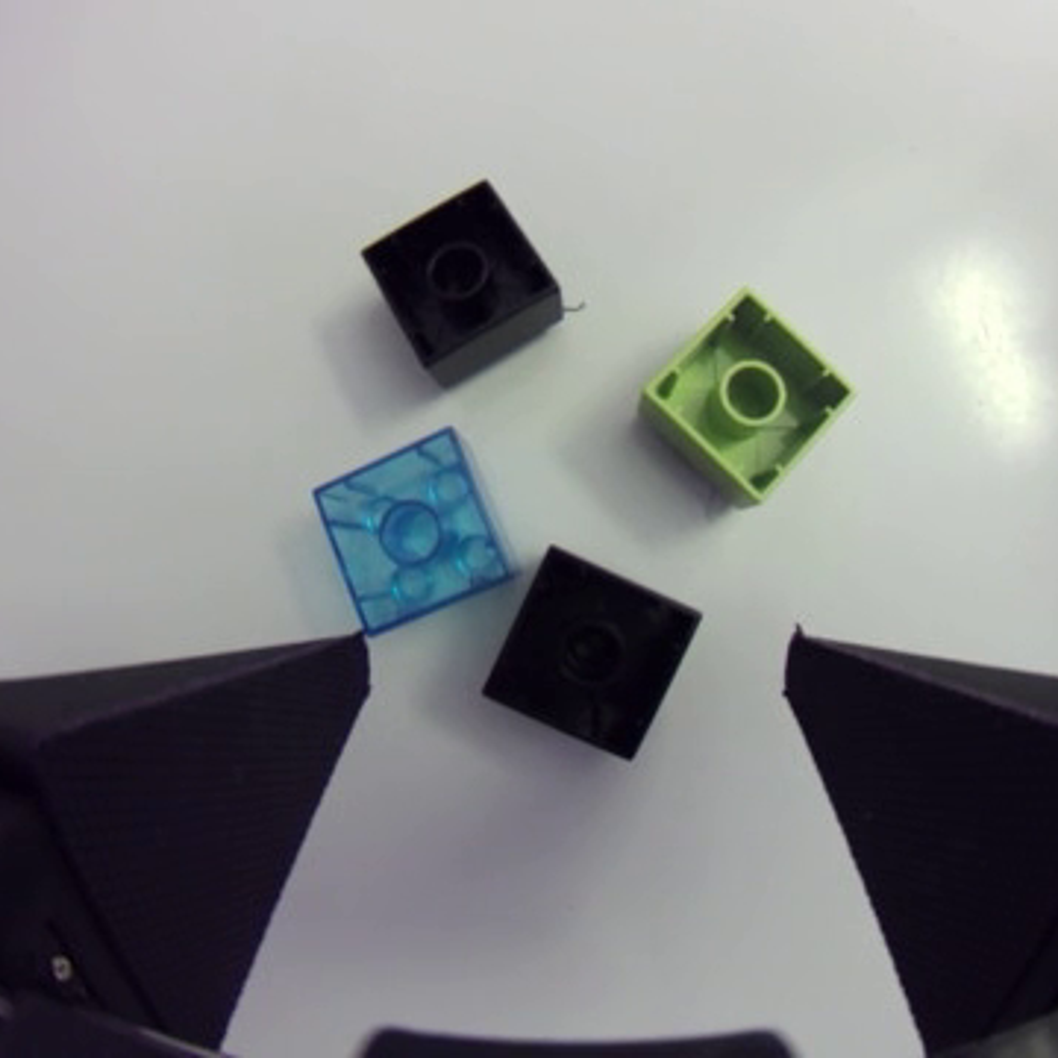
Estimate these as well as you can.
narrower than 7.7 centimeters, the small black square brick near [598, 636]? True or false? True
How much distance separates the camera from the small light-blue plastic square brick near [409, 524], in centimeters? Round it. I'd say 13 centimeters.
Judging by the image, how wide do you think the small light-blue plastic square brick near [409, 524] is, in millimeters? 30 millimeters, roughly.
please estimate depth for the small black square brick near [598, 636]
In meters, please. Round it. 0.12 meters from the camera.
